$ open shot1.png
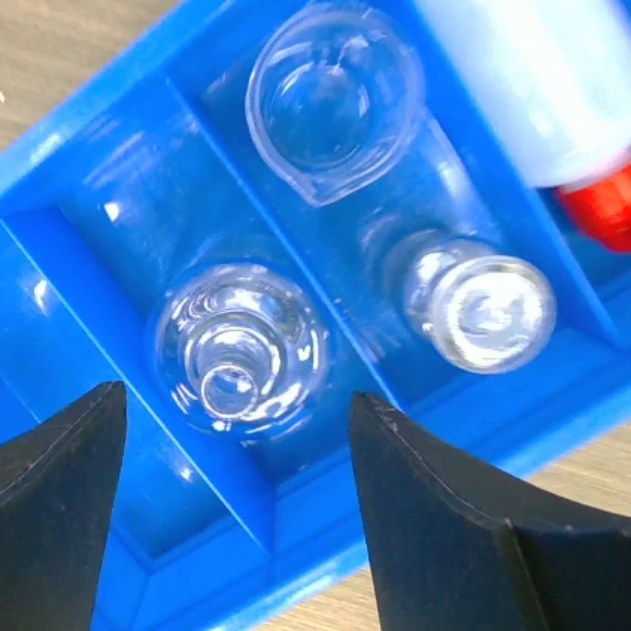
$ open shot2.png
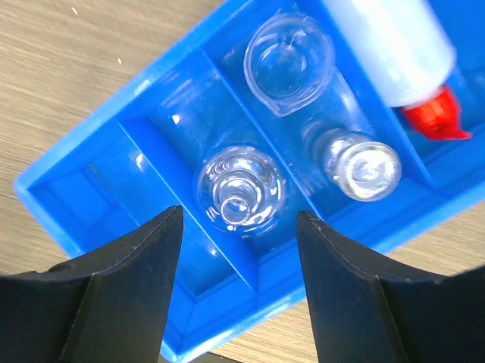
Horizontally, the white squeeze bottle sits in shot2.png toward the right.
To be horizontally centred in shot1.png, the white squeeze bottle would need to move left.
